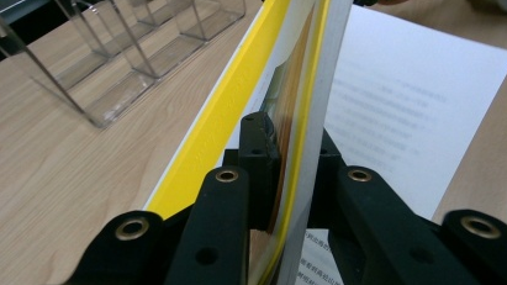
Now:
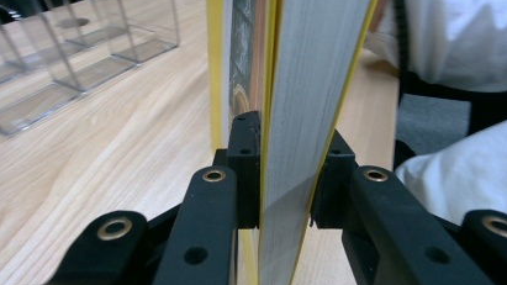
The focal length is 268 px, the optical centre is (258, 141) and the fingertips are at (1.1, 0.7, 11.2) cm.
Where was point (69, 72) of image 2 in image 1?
[143, 58]
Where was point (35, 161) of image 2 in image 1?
[125, 153]
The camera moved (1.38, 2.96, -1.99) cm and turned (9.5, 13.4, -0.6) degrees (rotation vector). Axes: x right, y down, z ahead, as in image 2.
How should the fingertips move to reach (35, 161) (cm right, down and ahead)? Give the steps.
In image 1: (125, 153)
Lens distortion: small
Without the rotation = (125, 153) rotated by (-9.5, -13.4, 0.6) degrees = (30, 202)
Disparity in y = 202 − 161 = 41 px
Pixels from centre = 202 − 141 = 61 px
Depth = (focal length × move down − pixels from centre × move ahead) ÷ disparity = (268 × 2.96 − 61 × (-1.99)) ÷ 41 = (793.28 − (-121.39)) ÷ 41 = 914.67 ÷ 41 = 22.3 cm
Right of the camera ≈ -18.9 cm
Down from the camera ≈ 1.7 cm
From the fingertips = (right, down, depth) − fingertips = (-18.9, 1.7, 22.3) − (1.1, 0.7, 11.2) = (-20.0, 1.0, 11.1) cm
Between the fingers? no
